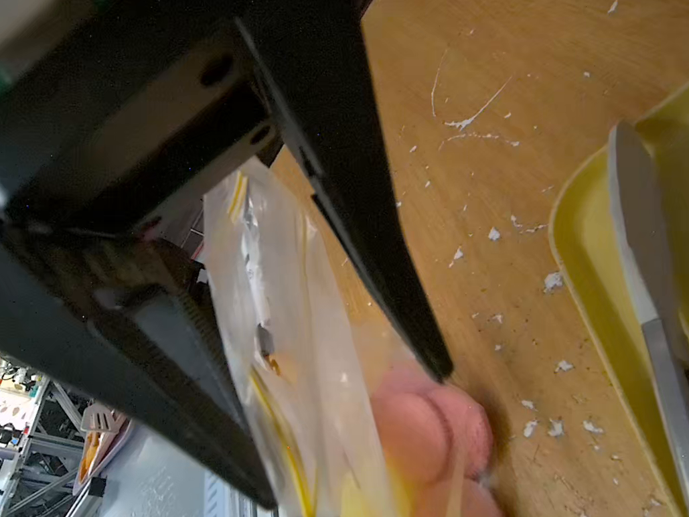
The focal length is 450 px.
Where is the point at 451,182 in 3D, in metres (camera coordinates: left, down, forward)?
(-0.071, -0.047, 0.315)

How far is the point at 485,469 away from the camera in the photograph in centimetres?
21.0

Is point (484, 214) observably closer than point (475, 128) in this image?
Yes

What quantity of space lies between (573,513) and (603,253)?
0.102 m

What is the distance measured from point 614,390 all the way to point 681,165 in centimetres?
9.0

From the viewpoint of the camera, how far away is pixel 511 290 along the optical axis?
241 mm

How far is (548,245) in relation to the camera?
236 mm

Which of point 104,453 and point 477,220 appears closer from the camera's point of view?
point 477,220

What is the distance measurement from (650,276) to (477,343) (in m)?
0.094

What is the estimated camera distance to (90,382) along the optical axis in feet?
0.297

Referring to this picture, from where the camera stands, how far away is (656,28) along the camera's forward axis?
23.8cm

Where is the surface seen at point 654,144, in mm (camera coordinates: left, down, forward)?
(-134, -45, 212)

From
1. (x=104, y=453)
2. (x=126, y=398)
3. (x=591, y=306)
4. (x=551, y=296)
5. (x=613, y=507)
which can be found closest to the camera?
(x=126, y=398)

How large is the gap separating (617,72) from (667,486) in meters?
0.185

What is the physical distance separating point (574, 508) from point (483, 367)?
7.2cm

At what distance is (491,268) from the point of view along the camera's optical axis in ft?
0.848

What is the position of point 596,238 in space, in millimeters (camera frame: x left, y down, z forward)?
(-113, -8, 216)

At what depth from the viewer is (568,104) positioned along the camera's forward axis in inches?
10.36

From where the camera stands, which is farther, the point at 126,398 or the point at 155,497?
the point at 155,497

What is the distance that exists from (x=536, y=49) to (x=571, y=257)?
14.9 centimetres

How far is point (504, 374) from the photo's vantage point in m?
0.225

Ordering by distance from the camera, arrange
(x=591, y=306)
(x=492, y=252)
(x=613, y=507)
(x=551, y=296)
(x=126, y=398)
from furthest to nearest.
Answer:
(x=492, y=252) > (x=551, y=296) > (x=591, y=306) > (x=613, y=507) > (x=126, y=398)

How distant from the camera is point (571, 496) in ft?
0.591
